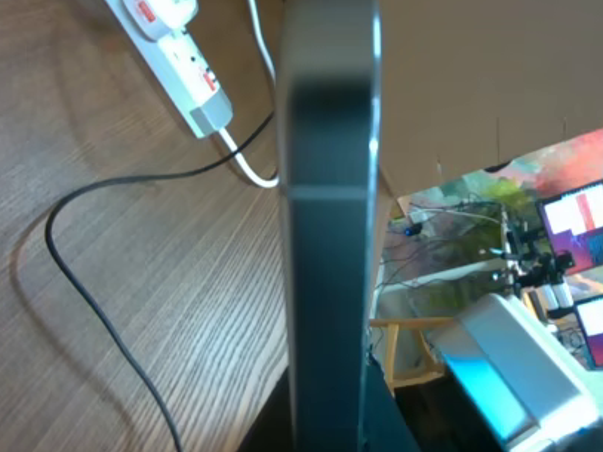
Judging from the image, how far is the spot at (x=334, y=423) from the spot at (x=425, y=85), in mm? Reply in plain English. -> About 826 mm apart.
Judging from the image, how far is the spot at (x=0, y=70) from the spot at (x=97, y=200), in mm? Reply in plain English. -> About 108 mm apart.
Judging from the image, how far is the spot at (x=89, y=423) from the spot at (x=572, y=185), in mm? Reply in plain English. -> About 2427 mm apart.
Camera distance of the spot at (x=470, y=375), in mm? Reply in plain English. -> The spot at (x=470, y=375) sits about 125 mm away.
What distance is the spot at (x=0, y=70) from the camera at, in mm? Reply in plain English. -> Depth: 341 mm.
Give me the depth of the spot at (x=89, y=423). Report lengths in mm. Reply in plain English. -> Looks like 329 mm.
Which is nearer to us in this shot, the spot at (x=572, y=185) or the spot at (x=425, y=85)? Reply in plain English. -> Pretty sure it's the spot at (x=425, y=85).
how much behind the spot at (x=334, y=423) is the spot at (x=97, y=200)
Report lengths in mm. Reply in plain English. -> It's 319 mm farther away.
